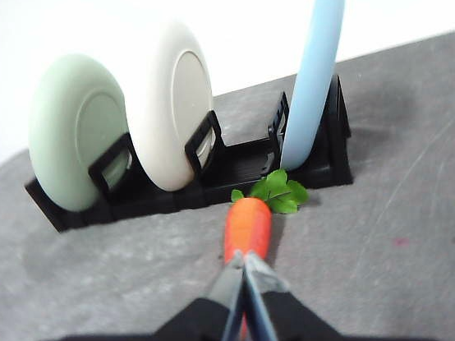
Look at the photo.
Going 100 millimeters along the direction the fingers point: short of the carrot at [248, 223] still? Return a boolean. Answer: true
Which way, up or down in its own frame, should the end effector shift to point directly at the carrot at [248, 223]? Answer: down
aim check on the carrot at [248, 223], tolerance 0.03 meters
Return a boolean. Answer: false
